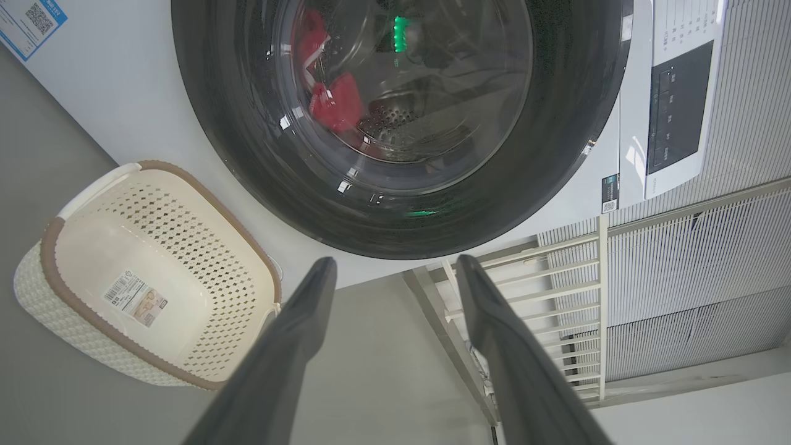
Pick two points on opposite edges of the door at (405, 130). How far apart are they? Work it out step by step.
True size ≈ 48.3 cm
Edge pixels: (203, 130), (602, 130)
Size in the image = 602 - 203 = 399 px
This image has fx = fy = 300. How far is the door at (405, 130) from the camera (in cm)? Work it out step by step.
Distance = focal length * true size / size in the image = 300 * 48.3 / 399 = 36.3 cm
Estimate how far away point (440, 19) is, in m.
0.371
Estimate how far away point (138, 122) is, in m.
0.412
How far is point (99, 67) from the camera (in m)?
0.368
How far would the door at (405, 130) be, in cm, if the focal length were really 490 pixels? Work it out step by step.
Distance = focal length * true size / size in the image = 490 * 48.3 / 399 = 59.3 cm
